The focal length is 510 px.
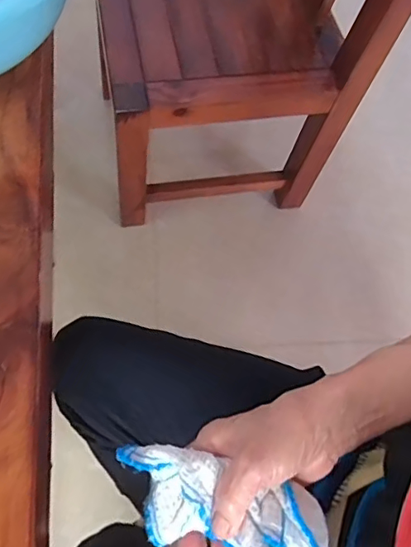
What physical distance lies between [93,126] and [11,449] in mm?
1088

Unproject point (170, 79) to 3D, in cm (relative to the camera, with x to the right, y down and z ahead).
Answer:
(-5.7, -32.1, 80.5)

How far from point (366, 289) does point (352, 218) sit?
0.569ft

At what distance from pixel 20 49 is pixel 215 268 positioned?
79.9cm

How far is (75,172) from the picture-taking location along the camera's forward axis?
1247 mm

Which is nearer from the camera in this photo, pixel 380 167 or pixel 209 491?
pixel 209 491

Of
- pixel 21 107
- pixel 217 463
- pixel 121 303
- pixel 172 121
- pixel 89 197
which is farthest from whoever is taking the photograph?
pixel 89 197

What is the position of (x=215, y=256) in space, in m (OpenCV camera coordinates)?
(0.022, -0.046, 1.179)

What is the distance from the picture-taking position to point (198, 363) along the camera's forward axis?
0.601 m

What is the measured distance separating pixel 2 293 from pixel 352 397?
9.71 inches

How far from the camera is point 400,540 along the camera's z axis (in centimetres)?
33.8

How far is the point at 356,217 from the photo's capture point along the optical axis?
1.258 m

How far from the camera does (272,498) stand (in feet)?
1.170

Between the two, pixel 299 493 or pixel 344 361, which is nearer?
pixel 299 493

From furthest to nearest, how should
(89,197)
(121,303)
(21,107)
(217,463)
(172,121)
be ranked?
(89,197) → (121,303) → (172,121) → (21,107) → (217,463)

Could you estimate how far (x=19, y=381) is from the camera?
332mm

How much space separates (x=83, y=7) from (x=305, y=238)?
81.2 cm

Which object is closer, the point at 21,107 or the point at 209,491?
the point at 209,491

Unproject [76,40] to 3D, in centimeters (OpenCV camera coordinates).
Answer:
(-34.1, -62.1, 127.0)

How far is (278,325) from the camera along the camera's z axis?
1.155 m

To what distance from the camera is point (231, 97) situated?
2.682ft

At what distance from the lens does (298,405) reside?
0.357 m

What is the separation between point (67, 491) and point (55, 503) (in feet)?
0.086
